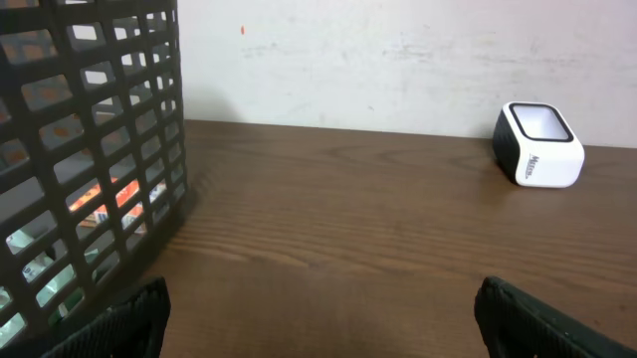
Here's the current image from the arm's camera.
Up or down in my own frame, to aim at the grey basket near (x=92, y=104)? up
